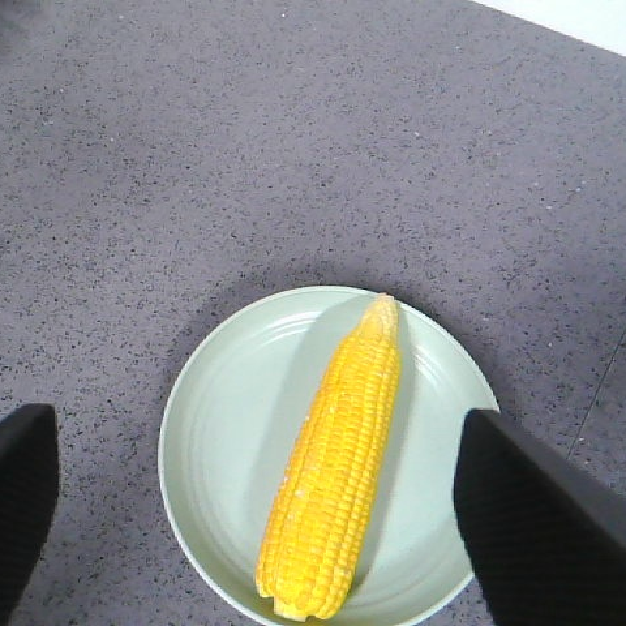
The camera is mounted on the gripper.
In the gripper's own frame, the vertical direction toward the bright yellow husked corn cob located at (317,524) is down.
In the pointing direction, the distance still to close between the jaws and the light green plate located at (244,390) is 25.1 cm.
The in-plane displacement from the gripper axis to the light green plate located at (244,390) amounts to 0.9 cm to the left and 13.2 cm down.
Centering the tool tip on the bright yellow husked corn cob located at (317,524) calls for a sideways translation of 2.9 cm to the right.
